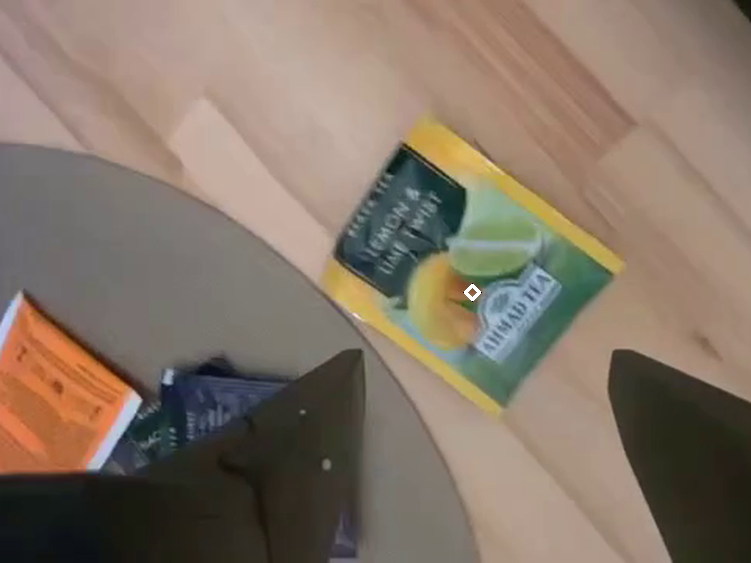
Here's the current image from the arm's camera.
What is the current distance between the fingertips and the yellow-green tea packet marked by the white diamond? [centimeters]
5.3

